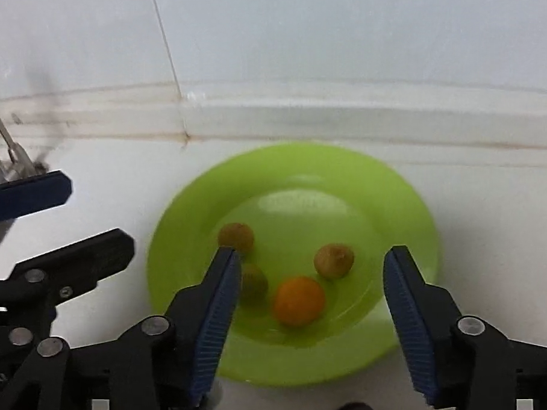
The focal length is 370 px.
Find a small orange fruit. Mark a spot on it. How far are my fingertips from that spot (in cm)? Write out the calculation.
Where the fingertips would meet: pixel (314, 257), depth ≈ 12.9 cm
Small orange fruit: pixel (298, 302), depth ≈ 21.3 cm
Ahead = object depth − fingertip depth = 21.3 − 12.9 = 8.4 cm
Right of the fingertips ≈ -0.9 cm
Down from the fingertips ≈ 5.3 cm
Straight-line distance = √(ahead² + right² + down²) = √(8.4² + (-0.9)² + 5.3²) = 10.0 cm
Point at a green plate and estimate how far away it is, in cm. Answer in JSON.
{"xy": [301, 196], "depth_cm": 30.9}
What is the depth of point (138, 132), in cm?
39.8
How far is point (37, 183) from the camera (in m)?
0.144
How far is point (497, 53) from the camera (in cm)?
29.8
